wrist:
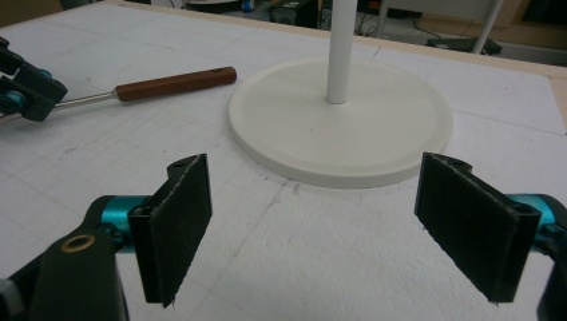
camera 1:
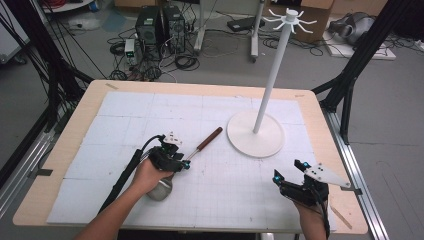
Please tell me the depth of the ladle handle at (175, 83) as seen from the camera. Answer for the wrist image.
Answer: 30.1 cm
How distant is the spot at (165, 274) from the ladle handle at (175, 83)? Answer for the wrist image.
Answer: 26.9 cm
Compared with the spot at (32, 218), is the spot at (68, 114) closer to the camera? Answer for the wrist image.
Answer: No
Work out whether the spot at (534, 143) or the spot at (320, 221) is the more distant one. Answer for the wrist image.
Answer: The spot at (534, 143)
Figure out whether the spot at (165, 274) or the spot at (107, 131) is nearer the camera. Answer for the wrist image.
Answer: The spot at (165, 274)
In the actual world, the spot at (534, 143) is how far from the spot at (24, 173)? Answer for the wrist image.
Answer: 41.5 cm
